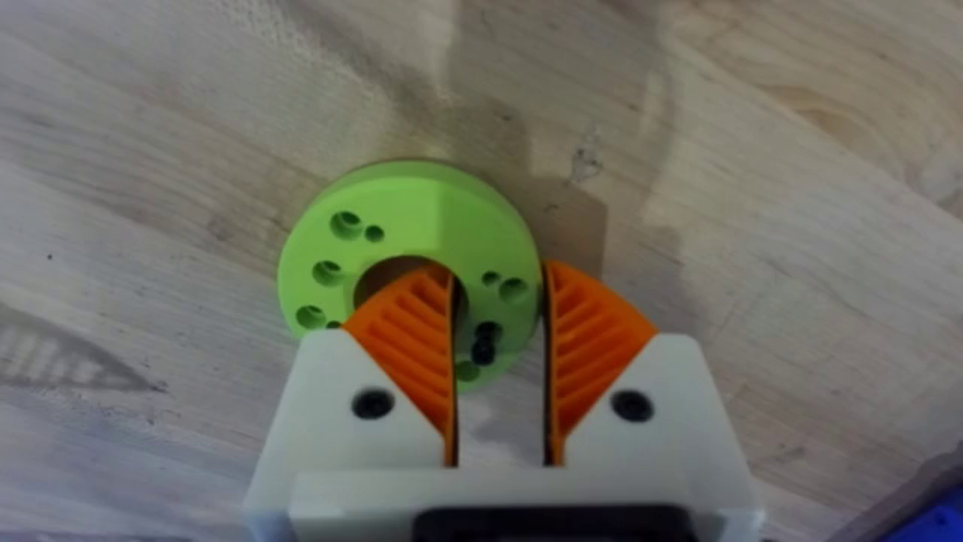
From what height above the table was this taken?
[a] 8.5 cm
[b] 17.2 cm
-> [b]
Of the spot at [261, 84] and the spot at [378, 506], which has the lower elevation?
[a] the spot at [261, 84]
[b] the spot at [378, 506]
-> [a]
